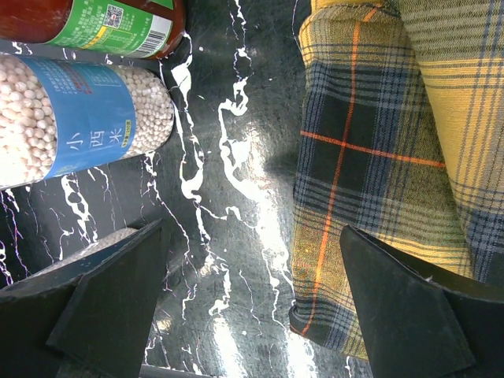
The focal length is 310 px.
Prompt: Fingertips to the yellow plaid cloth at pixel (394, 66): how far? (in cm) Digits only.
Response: 10.0

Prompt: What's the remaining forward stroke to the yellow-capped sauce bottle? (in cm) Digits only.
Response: 8.0

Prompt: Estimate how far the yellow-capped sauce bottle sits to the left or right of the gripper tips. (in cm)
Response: left by 6.1

